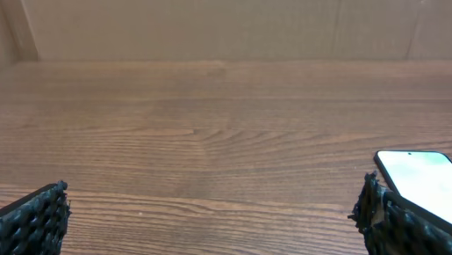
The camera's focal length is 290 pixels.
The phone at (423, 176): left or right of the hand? right
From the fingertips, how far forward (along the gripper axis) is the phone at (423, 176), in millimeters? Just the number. 164
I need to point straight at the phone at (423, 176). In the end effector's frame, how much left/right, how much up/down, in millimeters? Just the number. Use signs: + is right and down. 234, 134
